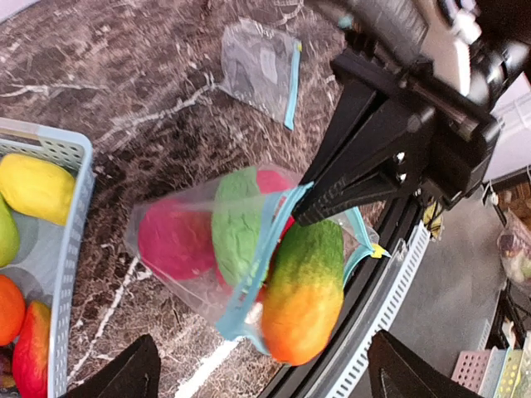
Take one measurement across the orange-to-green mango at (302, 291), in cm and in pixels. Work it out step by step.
Real span ≈ 5.1 cm
Edge pixels: (265, 287), (343, 296)
Apparent span = √((343 - 265)² + (296 - 287)²) = 79 px
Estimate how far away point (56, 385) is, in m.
0.175
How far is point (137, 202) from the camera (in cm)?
31.1
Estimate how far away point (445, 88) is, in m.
0.106
